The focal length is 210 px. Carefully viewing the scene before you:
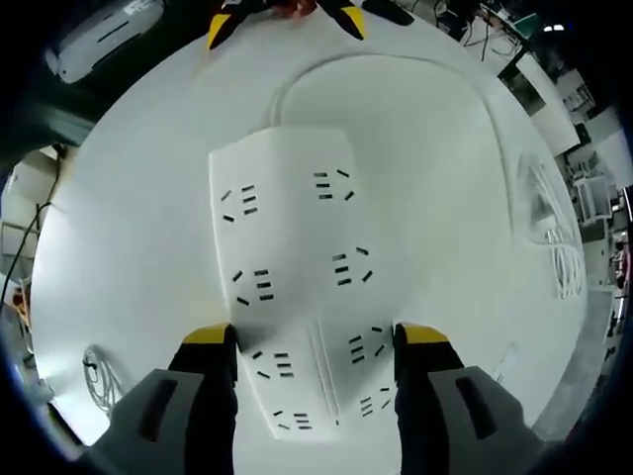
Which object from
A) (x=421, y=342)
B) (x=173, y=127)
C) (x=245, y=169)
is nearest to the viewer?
(x=421, y=342)

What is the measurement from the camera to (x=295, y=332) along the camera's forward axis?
3.83 inches

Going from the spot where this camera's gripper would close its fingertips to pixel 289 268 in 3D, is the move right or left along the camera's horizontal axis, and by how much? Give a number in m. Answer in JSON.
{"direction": "left", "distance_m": 0.024}

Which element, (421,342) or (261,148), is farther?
(261,148)

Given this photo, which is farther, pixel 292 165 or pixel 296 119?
pixel 296 119

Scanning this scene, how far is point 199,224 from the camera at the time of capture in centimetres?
13.0

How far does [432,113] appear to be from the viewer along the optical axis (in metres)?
0.161

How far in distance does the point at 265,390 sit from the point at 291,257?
80 mm

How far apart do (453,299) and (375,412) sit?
0.103m

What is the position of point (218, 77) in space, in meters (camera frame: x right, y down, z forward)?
(-0.101, -0.165, 0.152)

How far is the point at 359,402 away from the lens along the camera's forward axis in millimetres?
94

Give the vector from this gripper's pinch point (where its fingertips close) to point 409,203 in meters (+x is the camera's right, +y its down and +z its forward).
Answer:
(0.058, -0.080, 0.015)

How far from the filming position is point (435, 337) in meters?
0.082

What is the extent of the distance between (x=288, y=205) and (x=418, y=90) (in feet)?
0.655

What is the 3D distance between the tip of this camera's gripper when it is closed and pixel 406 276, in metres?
0.059

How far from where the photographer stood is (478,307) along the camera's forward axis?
0.135m

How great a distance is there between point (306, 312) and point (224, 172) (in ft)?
0.301

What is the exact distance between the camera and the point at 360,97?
0.511ft

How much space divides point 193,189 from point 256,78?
0.123 metres

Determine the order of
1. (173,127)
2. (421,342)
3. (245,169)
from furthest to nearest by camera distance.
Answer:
(173,127), (245,169), (421,342)

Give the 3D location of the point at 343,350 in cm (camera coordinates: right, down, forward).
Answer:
(1.5, 6.0, 9.8)

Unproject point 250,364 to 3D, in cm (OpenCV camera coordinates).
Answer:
(-3.6, 7.1, 9.7)

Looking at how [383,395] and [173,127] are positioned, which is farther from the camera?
[173,127]

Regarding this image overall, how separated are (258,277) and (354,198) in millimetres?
67

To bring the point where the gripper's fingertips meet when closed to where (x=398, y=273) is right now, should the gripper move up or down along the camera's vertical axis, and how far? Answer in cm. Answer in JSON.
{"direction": "up", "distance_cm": 3.0}

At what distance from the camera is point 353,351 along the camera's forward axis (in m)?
0.099

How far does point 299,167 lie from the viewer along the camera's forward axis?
0.111 metres
